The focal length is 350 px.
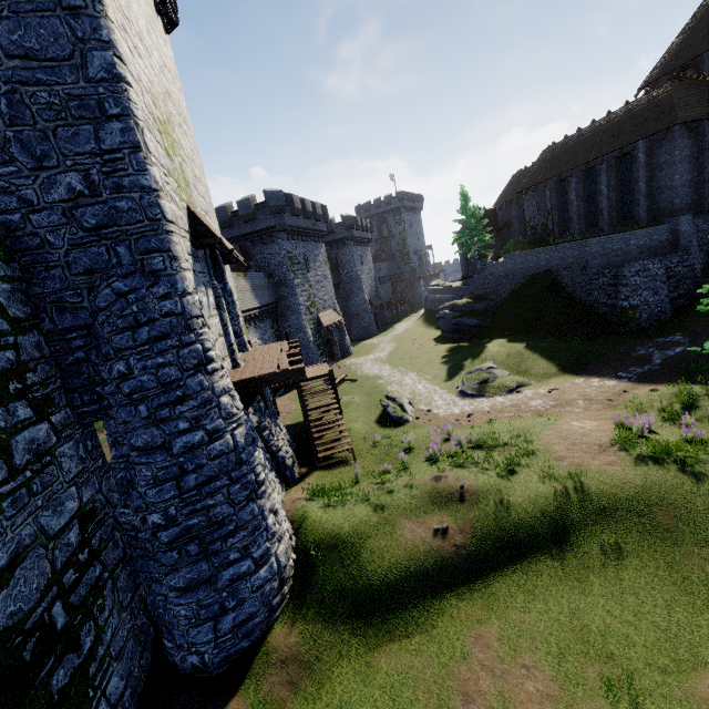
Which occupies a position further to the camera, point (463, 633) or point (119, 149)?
point (463, 633)

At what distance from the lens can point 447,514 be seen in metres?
10.7

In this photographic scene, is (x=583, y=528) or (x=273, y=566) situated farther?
(x=583, y=528)

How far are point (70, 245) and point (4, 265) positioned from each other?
3.71 ft

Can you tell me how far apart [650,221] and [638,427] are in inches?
815

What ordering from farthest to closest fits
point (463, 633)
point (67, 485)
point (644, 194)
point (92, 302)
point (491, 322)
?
point (491, 322)
point (644, 194)
point (463, 633)
point (92, 302)
point (67, 485)

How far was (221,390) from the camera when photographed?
841 centimetres

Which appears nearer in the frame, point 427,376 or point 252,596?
point 252,596

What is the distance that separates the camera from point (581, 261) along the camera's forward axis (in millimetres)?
26844

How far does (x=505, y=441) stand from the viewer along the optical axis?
1408 cm

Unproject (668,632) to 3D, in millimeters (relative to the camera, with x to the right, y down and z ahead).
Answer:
(6579, 5813, 7426)

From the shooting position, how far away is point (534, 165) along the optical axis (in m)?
35.9

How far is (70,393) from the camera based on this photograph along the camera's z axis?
306 inches

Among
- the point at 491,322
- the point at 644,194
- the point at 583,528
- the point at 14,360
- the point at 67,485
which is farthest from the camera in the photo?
the point at 491,322

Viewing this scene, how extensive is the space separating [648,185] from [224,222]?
33.3m

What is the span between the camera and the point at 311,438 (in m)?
16.6

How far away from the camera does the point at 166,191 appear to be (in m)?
8.23

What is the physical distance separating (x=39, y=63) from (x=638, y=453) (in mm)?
18355

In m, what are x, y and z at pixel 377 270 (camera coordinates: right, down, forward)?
(4.12, -15.17, 64.31)

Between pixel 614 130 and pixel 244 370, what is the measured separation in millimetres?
33557

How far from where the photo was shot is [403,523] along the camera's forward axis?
10.6 metres

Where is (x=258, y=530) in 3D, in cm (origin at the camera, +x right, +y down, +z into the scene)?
(-234, 430, 867)

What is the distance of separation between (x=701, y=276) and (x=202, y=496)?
3126 centimetres
